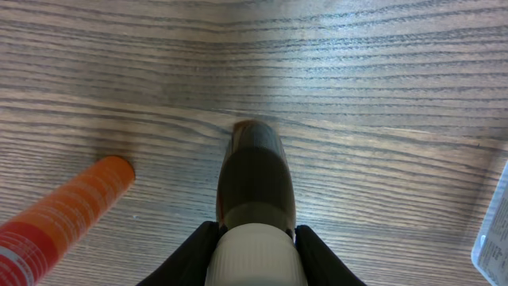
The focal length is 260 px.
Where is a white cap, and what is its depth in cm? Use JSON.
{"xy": [255, 257], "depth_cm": 6.9}
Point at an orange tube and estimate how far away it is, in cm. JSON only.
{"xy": [40, 234], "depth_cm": 10.6}
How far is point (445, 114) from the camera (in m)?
0.16
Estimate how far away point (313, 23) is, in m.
0.14
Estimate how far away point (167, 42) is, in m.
0.15
